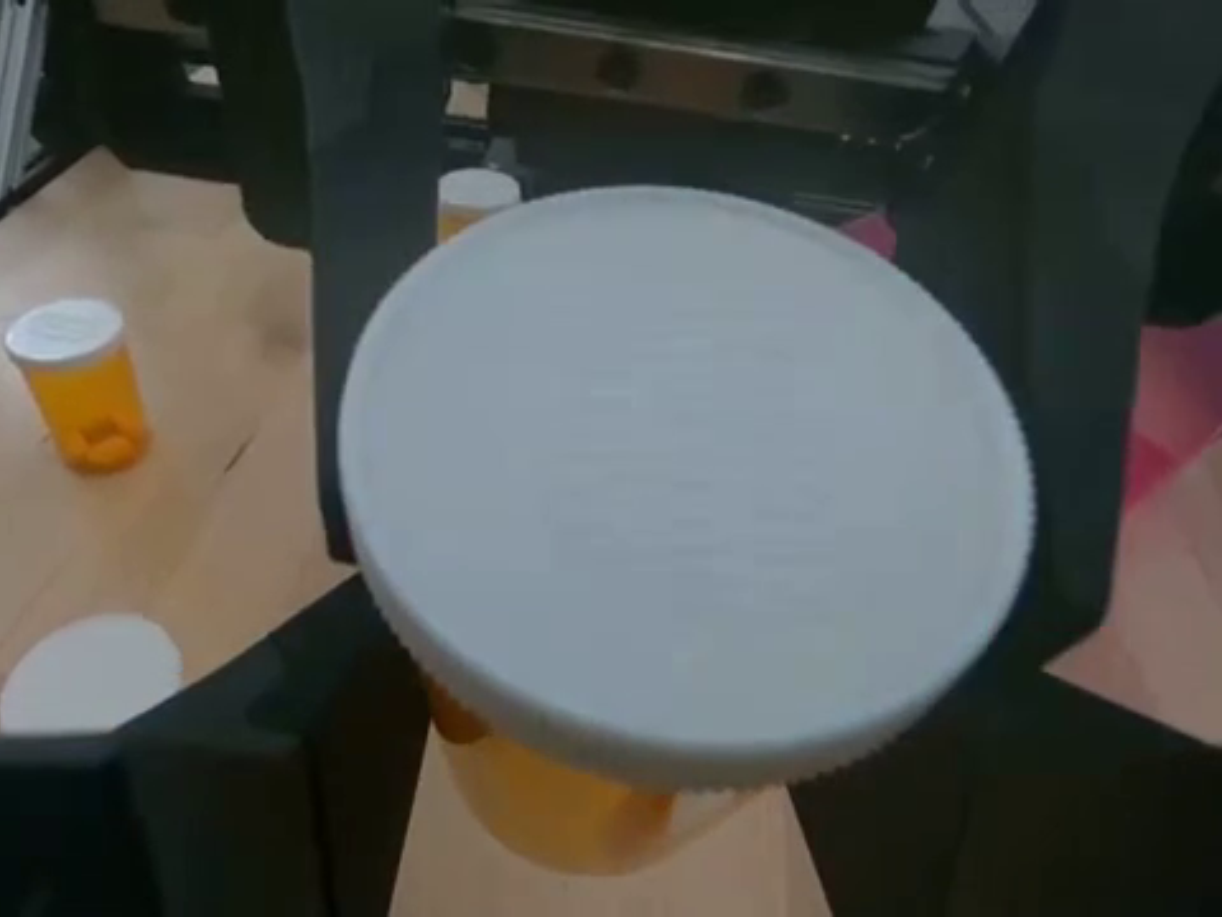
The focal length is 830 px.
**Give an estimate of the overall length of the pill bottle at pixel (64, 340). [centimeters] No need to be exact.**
7 cm.

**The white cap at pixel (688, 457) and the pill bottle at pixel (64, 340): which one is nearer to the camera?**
The white cap.

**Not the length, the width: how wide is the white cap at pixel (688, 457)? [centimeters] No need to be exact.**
5 cm.

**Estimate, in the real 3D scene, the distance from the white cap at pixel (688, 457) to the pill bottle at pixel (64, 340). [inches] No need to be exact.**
13 in.

